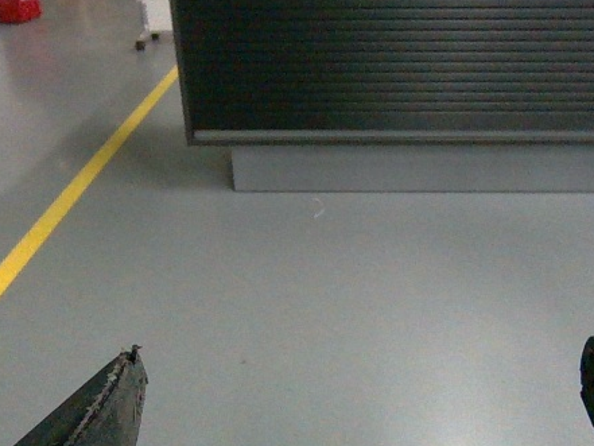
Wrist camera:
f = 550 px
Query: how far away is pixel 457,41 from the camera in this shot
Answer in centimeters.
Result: 118.7 centimeters
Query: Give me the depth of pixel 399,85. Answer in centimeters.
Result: 123.2 centimeters
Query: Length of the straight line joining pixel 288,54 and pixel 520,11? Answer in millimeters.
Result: 510 millimeters
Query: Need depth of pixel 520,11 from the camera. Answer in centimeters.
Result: 116.2 centimeters
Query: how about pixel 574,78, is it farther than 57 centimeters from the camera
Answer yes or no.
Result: Yes
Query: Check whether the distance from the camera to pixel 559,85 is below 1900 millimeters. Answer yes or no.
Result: Yes
